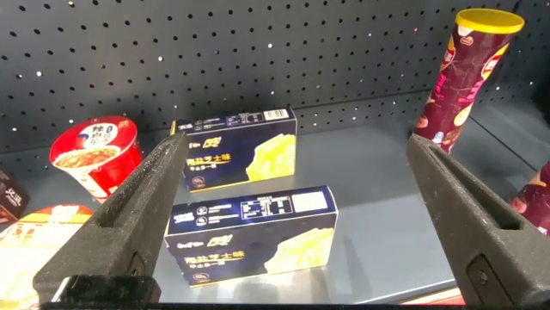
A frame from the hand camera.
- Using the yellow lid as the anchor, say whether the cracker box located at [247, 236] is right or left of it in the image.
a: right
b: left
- b
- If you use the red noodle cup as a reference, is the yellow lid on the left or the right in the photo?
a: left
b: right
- b
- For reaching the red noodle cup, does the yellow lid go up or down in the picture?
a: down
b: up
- a
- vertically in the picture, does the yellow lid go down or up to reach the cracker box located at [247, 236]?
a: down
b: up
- a
